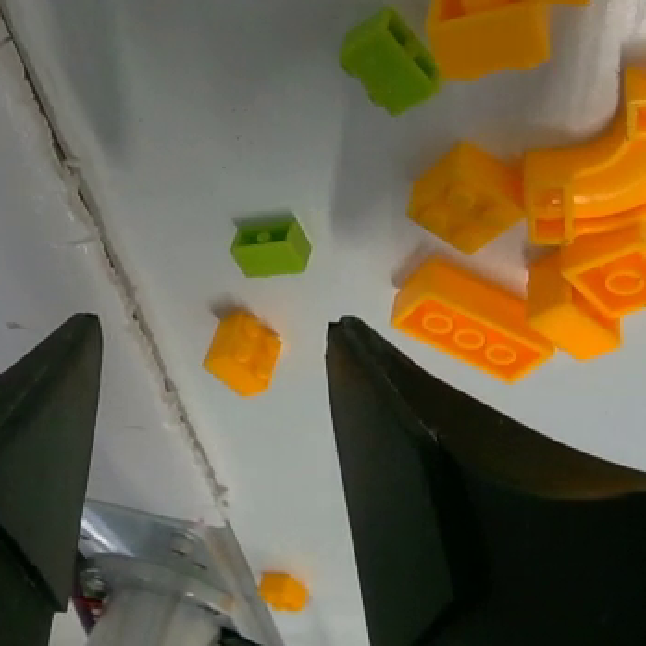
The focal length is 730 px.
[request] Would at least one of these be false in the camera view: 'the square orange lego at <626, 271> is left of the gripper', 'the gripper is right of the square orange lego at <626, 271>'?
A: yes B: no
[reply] A: yes
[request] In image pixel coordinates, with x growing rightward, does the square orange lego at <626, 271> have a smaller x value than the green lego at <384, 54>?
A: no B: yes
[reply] A: no
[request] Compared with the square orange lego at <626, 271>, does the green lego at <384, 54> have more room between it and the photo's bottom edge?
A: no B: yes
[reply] B: yes
